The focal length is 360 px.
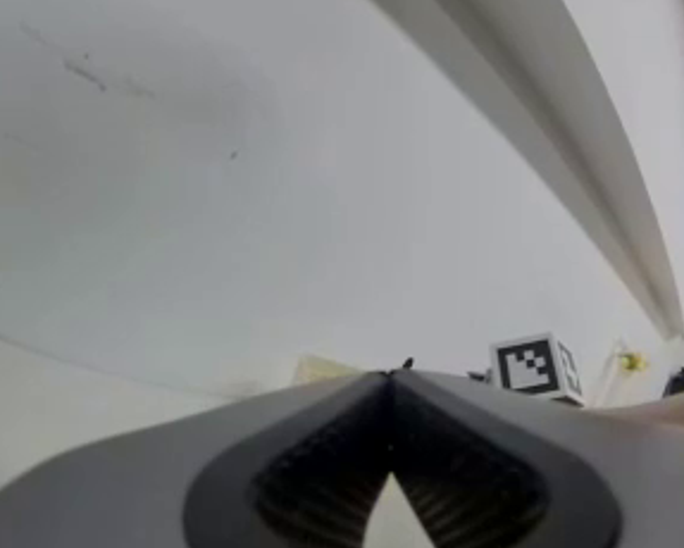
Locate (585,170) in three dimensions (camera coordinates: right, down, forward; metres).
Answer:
(0.707, -0.281, 0.873)

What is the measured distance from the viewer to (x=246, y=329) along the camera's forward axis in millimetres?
455

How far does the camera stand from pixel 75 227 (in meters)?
0.32

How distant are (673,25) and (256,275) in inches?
65.22

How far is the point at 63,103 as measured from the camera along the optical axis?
28.2 centimetres

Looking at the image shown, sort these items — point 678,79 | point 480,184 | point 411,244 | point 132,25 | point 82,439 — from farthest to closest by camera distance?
point 678,79
point 480,184
point 411,244
point 82,439
point 132,25

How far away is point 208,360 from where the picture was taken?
17.16 inches

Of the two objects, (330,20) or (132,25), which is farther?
(330,20)

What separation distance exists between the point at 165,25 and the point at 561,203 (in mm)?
953

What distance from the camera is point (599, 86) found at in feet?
1.76

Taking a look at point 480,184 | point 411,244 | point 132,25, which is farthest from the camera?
point 480,184

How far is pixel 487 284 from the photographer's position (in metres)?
0.72

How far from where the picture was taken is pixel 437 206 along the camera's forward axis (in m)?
0.59

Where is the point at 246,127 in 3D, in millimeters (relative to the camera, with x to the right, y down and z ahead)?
(-114, -166, 388)

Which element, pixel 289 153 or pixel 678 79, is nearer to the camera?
pixel 289 153

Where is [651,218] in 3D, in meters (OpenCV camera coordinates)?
(1.048, -0.148, 0.956)

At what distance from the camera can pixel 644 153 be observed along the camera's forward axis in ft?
2.40

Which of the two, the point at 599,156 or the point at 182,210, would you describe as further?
the point at 599,156

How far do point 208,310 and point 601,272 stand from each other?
133.3 cm

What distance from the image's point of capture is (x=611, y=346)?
1.47 m

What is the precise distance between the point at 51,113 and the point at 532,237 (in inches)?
35.75

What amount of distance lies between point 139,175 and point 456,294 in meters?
0.56

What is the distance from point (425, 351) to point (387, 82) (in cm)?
47.4
